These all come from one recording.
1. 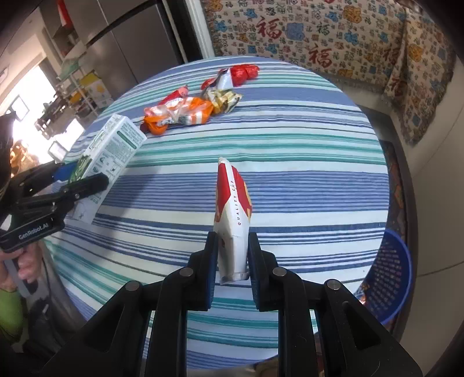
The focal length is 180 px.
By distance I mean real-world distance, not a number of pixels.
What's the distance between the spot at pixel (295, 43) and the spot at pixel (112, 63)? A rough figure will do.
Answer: About 1222 mm.
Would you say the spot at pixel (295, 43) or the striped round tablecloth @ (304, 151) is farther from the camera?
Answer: The spot at pixel (295, 43).
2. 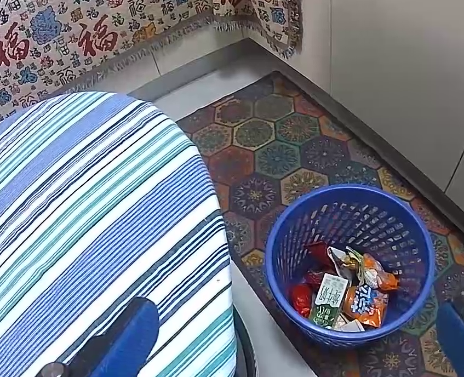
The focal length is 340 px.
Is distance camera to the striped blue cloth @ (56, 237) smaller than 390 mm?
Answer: Yes.
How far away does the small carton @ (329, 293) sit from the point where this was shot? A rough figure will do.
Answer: About 578 mm.
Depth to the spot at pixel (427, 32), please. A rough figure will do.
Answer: About 464 mm.
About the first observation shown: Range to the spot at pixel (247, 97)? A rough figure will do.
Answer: About 281 mm.
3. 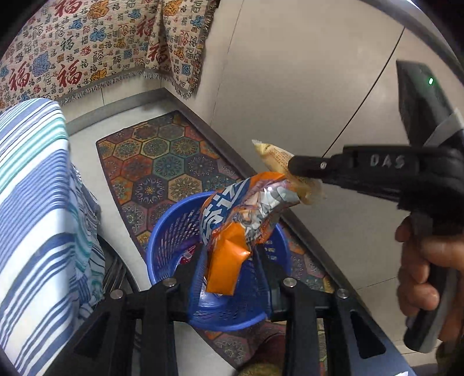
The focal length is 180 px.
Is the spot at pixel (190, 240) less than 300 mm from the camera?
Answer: No.
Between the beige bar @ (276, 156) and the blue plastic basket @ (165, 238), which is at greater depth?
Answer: The blue plastic basket.
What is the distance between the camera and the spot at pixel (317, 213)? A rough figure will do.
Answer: About 474 mm.
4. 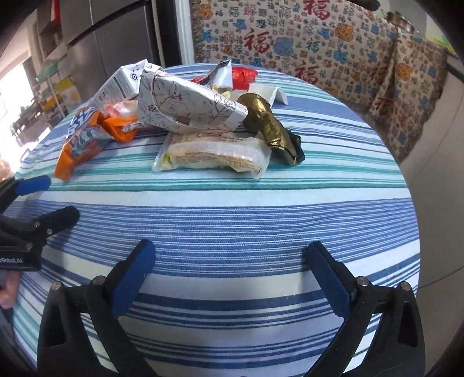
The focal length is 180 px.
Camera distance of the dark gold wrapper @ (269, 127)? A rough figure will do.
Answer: About 134 mm.
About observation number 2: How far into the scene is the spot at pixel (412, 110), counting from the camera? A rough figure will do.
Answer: About 609 mm.
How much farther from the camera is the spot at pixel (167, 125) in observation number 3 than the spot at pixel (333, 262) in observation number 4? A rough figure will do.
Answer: 737 mm.
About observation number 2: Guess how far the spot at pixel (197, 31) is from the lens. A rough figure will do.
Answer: About 1050 mm.
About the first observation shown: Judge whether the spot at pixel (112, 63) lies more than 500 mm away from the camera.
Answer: Yes.
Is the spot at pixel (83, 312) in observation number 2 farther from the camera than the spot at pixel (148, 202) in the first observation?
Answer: Yes.
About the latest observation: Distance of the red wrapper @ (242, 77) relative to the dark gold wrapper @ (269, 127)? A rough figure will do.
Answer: About 175 mm.
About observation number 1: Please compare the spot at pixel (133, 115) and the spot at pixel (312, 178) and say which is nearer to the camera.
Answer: The spot at pixel (312, 178).
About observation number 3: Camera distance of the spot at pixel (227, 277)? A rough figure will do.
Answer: About 115 mm.
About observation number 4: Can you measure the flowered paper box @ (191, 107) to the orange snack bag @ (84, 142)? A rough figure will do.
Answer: About 117 mm.
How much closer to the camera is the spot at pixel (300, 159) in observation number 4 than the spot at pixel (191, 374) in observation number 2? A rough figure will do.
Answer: 50 mm.
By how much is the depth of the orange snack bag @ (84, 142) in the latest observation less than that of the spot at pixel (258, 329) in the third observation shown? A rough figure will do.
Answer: 290 mm.
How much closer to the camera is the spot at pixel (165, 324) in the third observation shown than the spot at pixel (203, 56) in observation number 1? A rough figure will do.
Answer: 690 mm.
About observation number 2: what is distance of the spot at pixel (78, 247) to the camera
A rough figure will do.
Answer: About 286 mm.
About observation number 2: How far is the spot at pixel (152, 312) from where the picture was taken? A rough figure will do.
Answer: About 107 mm.
